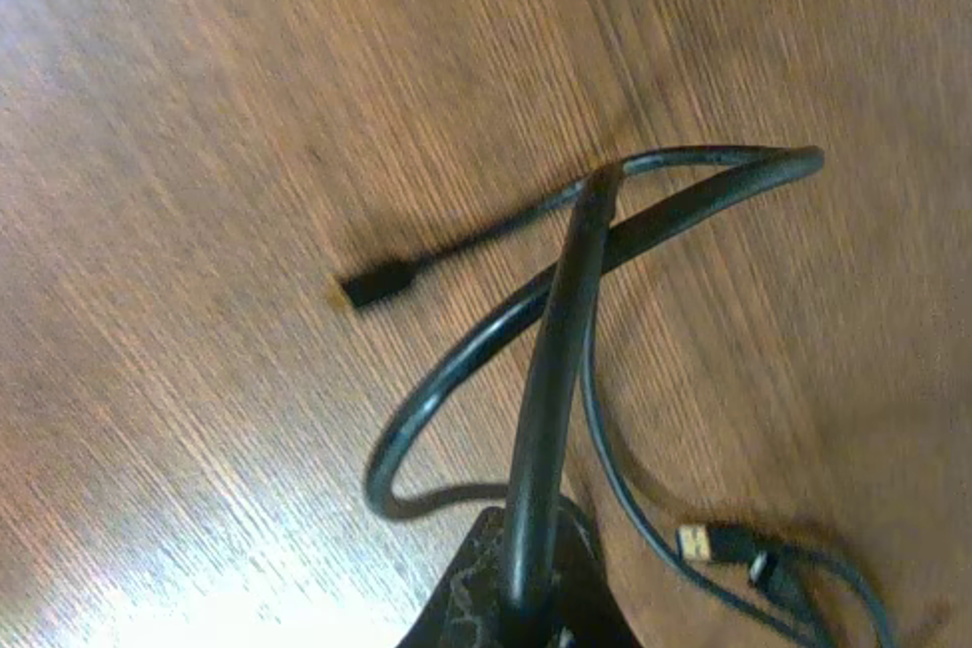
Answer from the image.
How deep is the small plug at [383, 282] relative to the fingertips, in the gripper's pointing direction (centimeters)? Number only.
12.6
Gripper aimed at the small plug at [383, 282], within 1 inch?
No.
